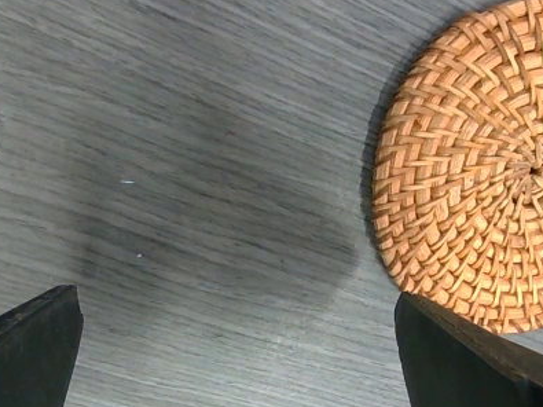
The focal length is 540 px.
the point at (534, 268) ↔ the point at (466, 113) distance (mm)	59
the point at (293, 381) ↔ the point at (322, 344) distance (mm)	16
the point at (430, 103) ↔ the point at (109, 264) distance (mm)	104
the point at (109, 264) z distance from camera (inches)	6.1
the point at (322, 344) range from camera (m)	0.175
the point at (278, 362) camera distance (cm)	17.3
